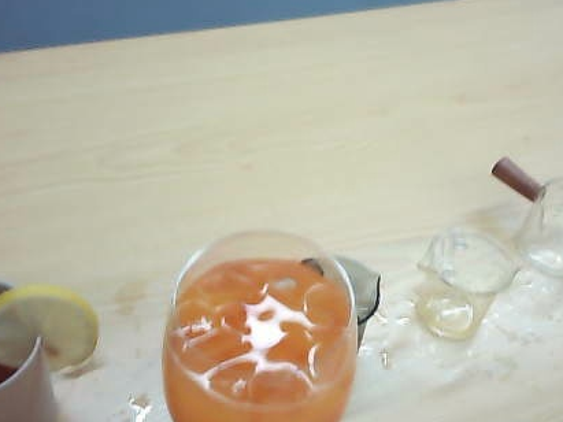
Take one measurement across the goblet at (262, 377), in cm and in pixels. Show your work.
Physical size ≈ 7.2 cm
Endpoints: (164, 388), (353, 367)
Size in the image = √((353 − 164)² + (388 − 367)²) = 190 px
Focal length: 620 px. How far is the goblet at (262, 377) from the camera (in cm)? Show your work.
Depth = focal length × physical size ÷ size in the image = 620 × 7.2 ÷ 190 = 23.5 cm
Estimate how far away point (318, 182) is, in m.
0.555
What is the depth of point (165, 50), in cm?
66.6
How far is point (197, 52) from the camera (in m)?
0.669
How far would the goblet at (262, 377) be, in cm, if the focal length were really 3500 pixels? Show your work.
Depth = focal length × physical size ÷ size in the image = 3500 × 7.2 ÷ 190 = 132.6 cm
